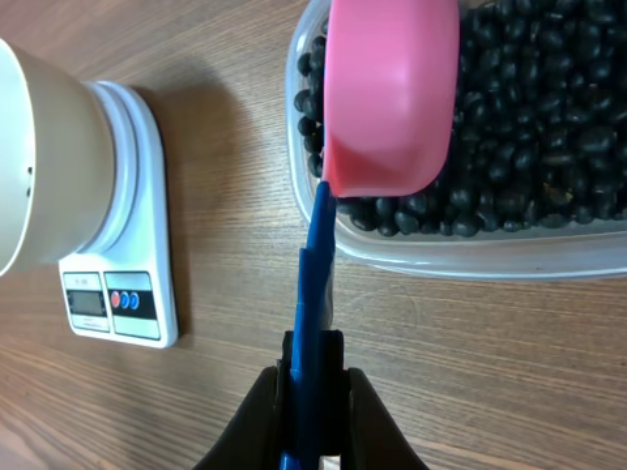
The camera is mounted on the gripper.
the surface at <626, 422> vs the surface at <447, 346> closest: surface at <626, 422>
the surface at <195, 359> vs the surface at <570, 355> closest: surface at <570, 355>
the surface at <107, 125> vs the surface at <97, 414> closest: surface at <107, 125>
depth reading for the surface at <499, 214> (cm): 15.6
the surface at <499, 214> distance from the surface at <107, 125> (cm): 27.7
